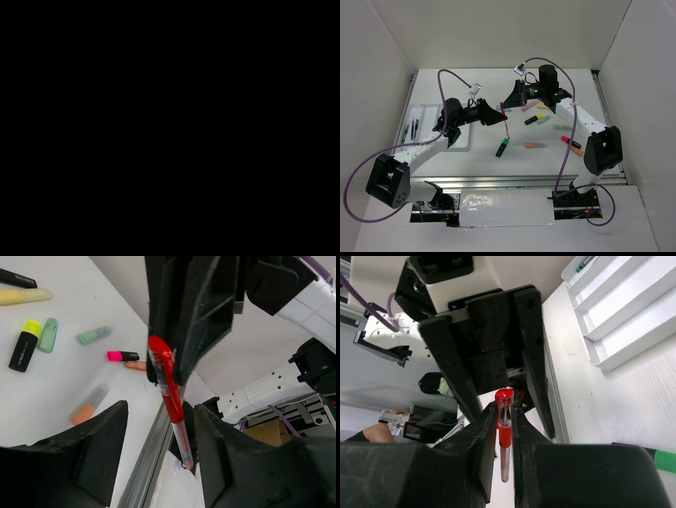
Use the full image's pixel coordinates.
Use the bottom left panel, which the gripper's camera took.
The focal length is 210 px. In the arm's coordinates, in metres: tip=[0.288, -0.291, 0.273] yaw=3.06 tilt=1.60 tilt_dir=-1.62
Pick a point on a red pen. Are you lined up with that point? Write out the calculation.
Red pen: pixel (169, 392)
Where the gripper would land if it went straight down: (28, 480)
Gap right in the picture ≈ -0.017 m (measured parallel to the ground, though from here the point appears right of the landing spot)
Gap up in the picture ≈ -0.012 m (measured parallel to the ground, though from here the point appears above the landing spot)
Picture right, in the arm's axes = (cos(yaw), sin(yaw)) = (cos(3.06), sin(3.06)) = (-0.997, 0.082)
Picture up, in the arm's axes = (-sin(yaw), cos(yaw)) = (-0.082, -0.997)
Move = gap right · picture right + gap up · picture up = -0.017 · (-0.997, 0.082) + (-0.012) · (-0.082, -0.997) = (0.018, 0.011) m
New position = tip + move = (0.288, -0.291) + (0.018, 0.011) = (0.306, -0.280) m
Length of the move = √(0.018² + 0.011²) = 0.021 m
Lined up (within 0.02 m)? 0.021 ≥ 0.02, so no
